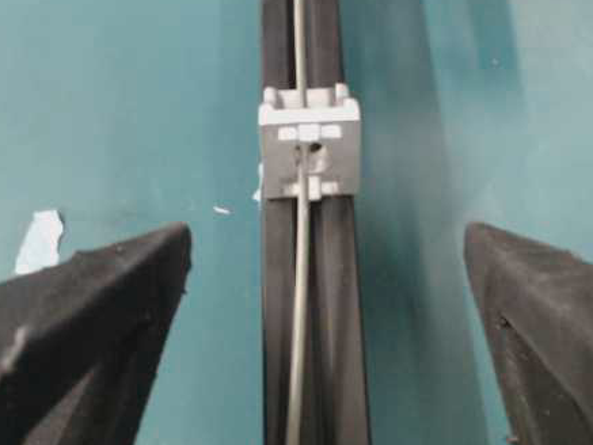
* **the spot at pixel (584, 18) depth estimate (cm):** 25.8
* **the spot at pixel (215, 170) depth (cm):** 23.5
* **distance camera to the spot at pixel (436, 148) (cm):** 23.6
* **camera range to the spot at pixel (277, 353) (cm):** 16.9
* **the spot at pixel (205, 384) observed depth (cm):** 20.5
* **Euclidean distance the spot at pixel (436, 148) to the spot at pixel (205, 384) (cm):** 8.8
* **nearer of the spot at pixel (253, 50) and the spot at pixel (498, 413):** spot at pixel (498, 413)
